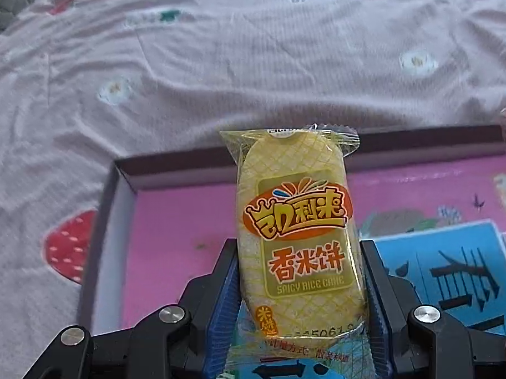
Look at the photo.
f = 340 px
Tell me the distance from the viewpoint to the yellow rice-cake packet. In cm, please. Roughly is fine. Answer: 10
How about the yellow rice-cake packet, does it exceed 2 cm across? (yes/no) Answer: yes
